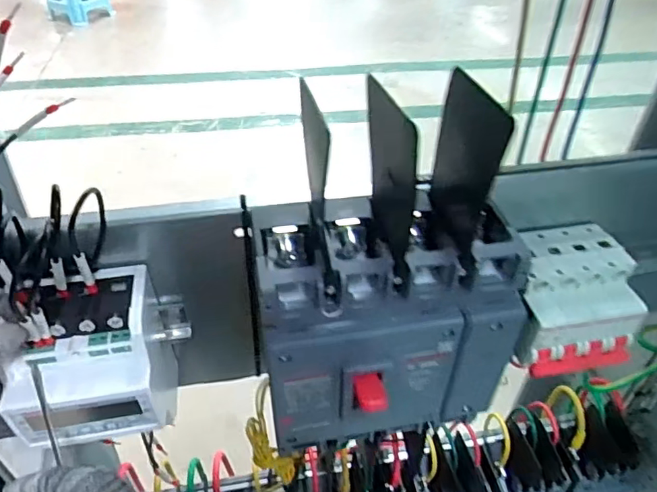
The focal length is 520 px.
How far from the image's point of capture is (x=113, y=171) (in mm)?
2405

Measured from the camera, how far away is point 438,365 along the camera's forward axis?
297 millimetres

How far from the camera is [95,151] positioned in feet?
7.856

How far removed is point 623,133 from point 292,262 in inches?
16.66

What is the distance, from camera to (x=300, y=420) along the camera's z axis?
0.307 m

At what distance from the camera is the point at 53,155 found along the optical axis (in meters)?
2.344

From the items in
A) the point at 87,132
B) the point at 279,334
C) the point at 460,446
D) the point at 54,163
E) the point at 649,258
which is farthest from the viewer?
the point at 87,132

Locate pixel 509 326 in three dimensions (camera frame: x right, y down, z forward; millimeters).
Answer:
(98, 44, 283)

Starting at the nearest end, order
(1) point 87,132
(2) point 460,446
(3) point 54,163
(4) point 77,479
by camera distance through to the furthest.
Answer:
(4) point 77,479 → (2) point 460,446 → (3) point 54,163 → (1) point 87,132

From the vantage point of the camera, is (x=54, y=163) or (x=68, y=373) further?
(x=54, y=163)

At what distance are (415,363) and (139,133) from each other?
8.381 ft

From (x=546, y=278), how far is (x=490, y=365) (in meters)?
0.063

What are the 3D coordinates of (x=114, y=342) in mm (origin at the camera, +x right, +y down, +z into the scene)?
(-117, 53, 287)

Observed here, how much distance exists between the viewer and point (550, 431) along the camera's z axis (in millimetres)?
521

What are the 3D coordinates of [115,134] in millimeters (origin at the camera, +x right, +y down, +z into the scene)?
(-1010, -530, 2499)

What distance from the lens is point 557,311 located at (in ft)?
1.028

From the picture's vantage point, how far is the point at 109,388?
27.8 cm

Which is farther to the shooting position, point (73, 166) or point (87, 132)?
point (87, 132)

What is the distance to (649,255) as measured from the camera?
38.9cm

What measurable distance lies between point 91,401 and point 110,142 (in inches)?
94.68

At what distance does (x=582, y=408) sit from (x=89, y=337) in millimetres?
472

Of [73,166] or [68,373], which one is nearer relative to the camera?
[68,373]
